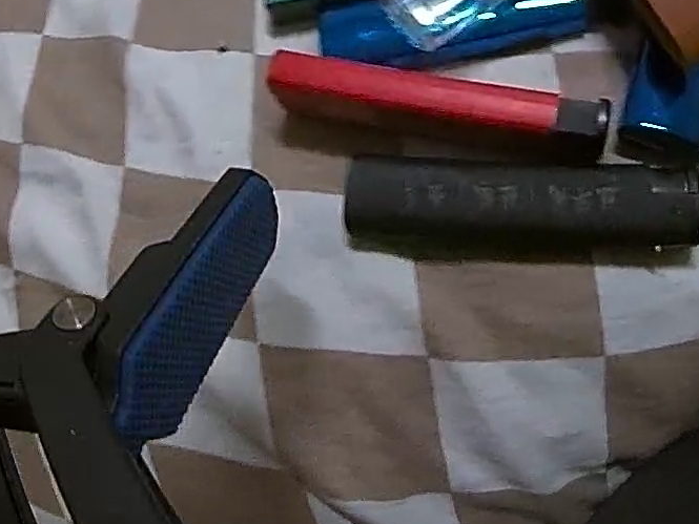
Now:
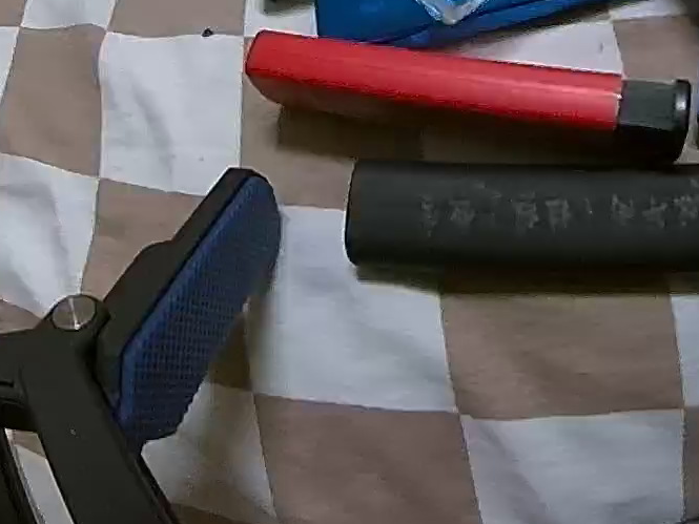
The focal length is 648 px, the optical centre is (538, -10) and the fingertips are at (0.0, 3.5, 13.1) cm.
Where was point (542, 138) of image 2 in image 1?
[497, 140]
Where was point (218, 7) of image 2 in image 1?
[231, 28]
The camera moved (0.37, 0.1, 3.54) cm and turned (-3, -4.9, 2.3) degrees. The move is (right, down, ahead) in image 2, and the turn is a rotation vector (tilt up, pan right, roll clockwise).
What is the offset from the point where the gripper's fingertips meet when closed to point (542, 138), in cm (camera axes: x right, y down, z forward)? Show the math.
In image 1: (497, 140)
Lens distortion: small
Corrected for the turn = (497, 140) rotated by (3, 4.9, -2.3) degrees = (558, 105)
Disparity in y = 105 − 138 = -33 px
Pixels from centre = 105 − (-10) = 115 px
Depth = (focal length × move down − pixels from centre × move ahead) / disparity = (648 × 0.1 − 115 × 3.54) / (-33) = (64.8 − 407.1) / (-33) = -342.3 / (-33) = 10.4 cm
Right of the camera = (x − centre x) × depth / focal length = (542 − 538) × 10.4 / 648 = 0.1 cm
Down from the camera = (y − centre y) × depth / focal length = (138 − (-10)) × 10.4 / 648 = 2.4 cm
From the fingertips = (right, down, depth) − fingertips = (0.1, 2.4, 10.4) − (0.0, 3.5, 13.1) = (0.1, -1.1, -2.7) cm
Between the fingers? maybe
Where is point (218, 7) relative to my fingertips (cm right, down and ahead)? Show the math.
In image 1: (231, 28)
Lens distortion: significant, but it mostly cancels in the depth
Corrected for the turn = (231, 28) rotated by (3, 4.9, -2.3) degrees = (298, 4)
Disparity in x = 298 − 218 = 80 px
Pixels from centre = 298 − 538 = -240 px
Depth = (focal length × move right − pixels from centre × move ahead) / disparity = (648 × 0.37 − (-240) × 3.54) / 80 = (239.76 − (-849.6)) / 80 = 1089.36 / 80 = 13.6 cm
Right of the camera ≈ -7.4 cm
Down from the camera ≈ 0.4 cm
From the fingertips = (right, down, depth) − fingertips = (-7.4, 0.4, 13.6) − (0.0, 3.5, 13.1) = (-7.4, -3.1, 0.5) cm
Between the fingers? no
